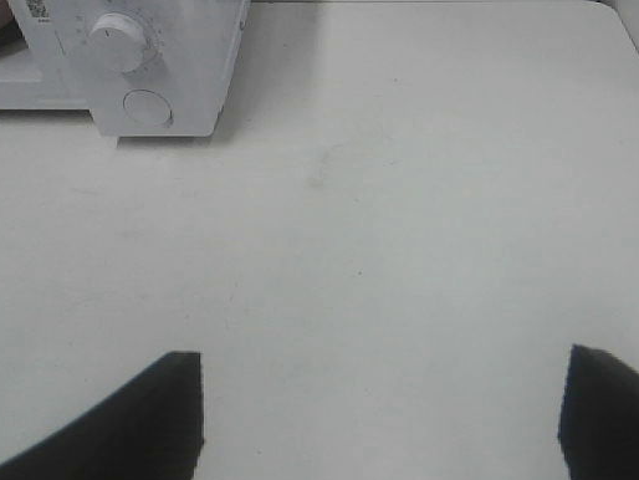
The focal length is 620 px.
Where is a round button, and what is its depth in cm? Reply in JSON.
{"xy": [147, 107], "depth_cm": 48.9}
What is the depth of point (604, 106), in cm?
57.5
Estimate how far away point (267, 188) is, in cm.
49.8
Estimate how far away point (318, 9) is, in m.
0.675
